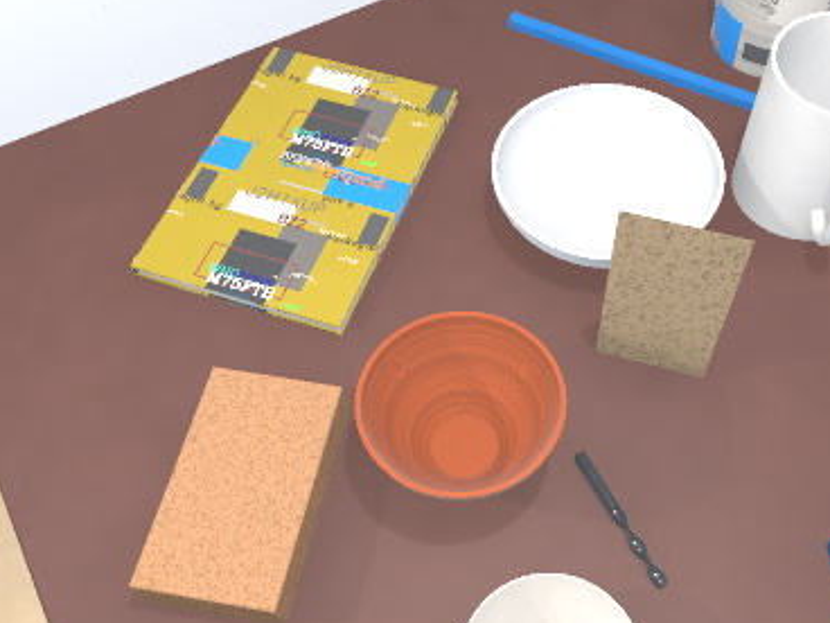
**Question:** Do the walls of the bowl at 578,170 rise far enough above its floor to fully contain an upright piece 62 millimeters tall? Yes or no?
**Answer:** no

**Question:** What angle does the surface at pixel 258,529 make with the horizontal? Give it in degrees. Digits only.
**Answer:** 0

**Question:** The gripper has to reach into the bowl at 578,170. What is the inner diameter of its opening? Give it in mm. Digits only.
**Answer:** 141

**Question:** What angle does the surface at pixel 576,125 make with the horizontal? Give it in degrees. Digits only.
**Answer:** 44

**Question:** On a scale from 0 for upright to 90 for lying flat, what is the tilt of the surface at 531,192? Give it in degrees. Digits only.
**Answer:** 57

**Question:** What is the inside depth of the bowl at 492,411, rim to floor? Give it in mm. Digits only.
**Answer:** 57

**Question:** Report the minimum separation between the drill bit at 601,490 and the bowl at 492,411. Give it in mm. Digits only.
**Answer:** 30

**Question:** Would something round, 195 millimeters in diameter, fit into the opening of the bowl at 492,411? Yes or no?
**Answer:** no

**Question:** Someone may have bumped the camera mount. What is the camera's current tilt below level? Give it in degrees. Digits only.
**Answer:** 55

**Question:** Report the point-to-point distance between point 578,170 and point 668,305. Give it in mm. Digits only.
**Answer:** 167

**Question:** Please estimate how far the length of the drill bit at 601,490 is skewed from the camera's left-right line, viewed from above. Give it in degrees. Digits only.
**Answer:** 64

